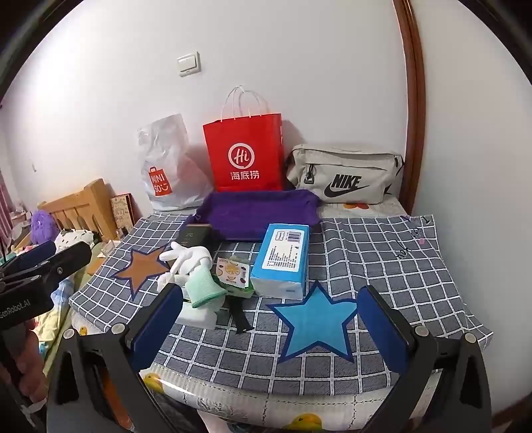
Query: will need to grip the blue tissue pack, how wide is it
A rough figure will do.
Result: 9cm
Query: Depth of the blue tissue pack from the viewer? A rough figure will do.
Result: 35cm
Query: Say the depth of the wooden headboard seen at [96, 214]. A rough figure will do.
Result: 83cm
